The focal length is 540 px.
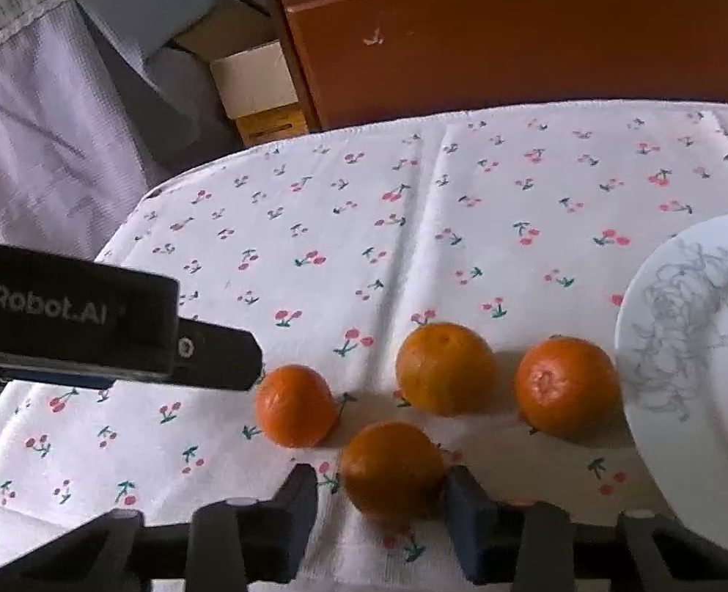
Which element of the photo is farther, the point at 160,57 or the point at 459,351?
the point at 160,57

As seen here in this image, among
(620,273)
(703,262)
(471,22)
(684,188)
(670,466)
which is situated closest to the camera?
(670,466)

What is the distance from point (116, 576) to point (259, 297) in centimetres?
21.9

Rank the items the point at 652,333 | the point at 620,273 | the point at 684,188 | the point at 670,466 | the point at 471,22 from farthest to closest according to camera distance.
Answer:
the point at 471,22, the point at 684,188, the point at 620,273, the point at 652,333, the point at 670,466

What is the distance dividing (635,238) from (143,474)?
0.246 meters

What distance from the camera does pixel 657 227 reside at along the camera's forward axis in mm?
241

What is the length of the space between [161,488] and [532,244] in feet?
0.649

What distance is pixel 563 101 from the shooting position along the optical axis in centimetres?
35.7

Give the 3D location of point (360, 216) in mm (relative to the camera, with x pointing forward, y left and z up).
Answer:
(313, 2, 46)

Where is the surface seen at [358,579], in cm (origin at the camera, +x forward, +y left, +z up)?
(14.9, 0.2, -8.5)

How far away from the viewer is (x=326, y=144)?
39.7 cm

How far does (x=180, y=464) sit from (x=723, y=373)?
21.1cm

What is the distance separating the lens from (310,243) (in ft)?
1.003

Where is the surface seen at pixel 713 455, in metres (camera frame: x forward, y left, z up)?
(0.136, -0.107, -0.046)

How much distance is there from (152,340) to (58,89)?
0.534 meters

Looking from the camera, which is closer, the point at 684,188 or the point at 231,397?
the point at 231,397

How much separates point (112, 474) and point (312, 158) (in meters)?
0.261

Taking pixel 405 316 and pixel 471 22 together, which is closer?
pixel 405 316

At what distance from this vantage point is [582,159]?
300mm

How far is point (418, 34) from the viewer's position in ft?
1.164

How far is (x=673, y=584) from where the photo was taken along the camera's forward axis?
0.187 feet

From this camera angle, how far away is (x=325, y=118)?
42.0 cm

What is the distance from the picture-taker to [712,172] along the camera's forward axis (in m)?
0.267
